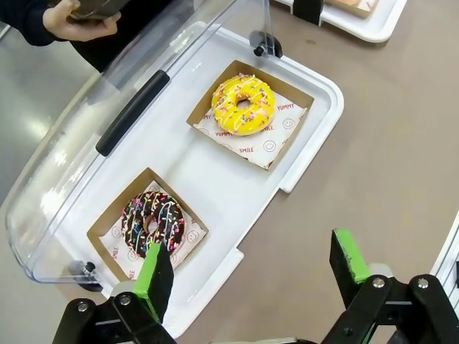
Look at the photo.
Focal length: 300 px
Q1. Given a maximum jaw aperture of 0.07m, is the yellow donut at 246,121 too wide to be grasped between the jaws? Reply YES or NO.
A1. YES

Q2. Up or down in the image: which way must the cardboard box at 137,186 move to reach the yellow donut at 246,121?
A2. up

Q3. in the photo, does the yellow donut at 246,121 have to go down or up to get to the sprinkled chocolate donut at 151,207?
A3. down

Q4. Horizontally, relative to the cardboard box at 137,186, is the yellow donut at 246,121 left or right in the picture?
A4. right

Q5. To bring the yellow donut at 246,121 to the sprinkled chocolate donut at 151,207, should the robot move it toward the left or the right side of the image?
A5. left

